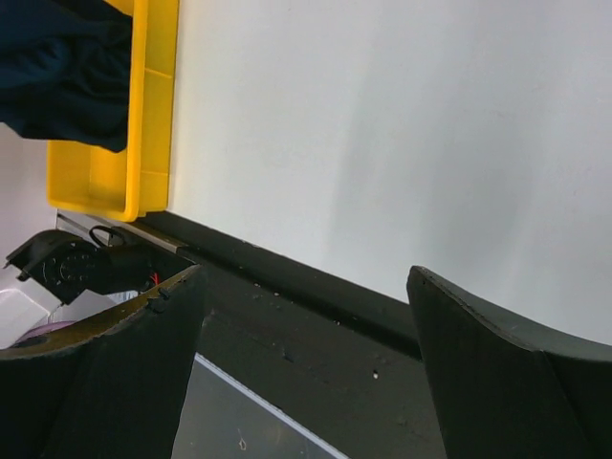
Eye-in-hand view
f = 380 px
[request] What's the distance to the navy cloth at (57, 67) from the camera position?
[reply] 41.4 cm
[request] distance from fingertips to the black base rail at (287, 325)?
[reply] 25.4 cm
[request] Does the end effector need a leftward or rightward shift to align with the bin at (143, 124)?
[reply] Left
